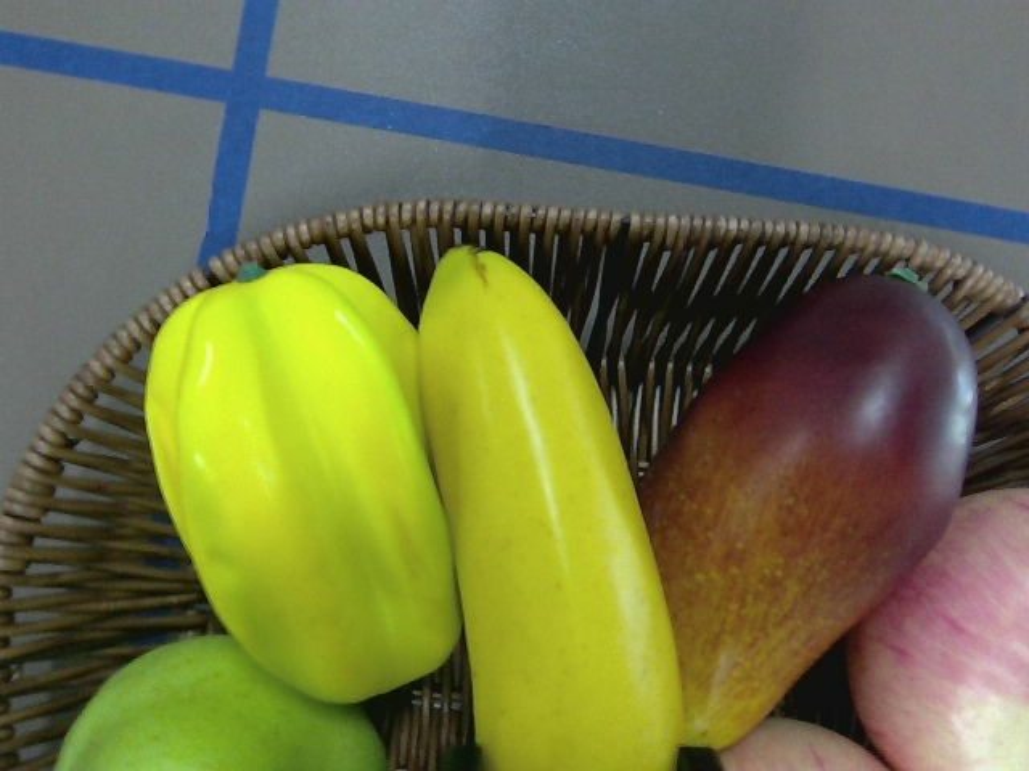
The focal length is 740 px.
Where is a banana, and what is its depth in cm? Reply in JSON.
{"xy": [569, 638], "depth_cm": 12.9}
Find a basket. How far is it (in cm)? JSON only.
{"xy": [663, 293], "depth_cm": 20.1}
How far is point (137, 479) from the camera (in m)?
0.198
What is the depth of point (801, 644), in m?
0.160
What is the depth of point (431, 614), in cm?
15.8
